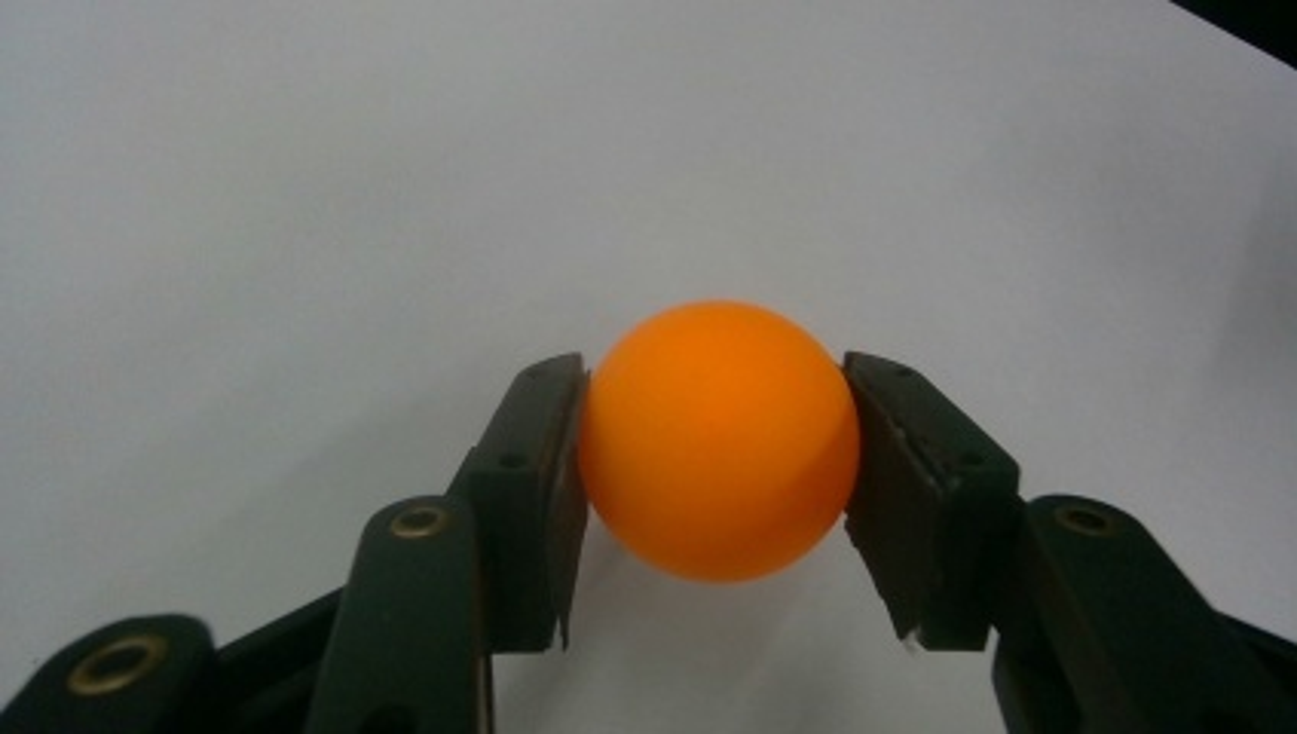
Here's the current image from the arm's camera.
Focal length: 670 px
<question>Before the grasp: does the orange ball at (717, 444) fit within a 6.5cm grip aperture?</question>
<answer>yes</answer>
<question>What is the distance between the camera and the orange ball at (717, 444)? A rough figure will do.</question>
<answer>7cm</answer>
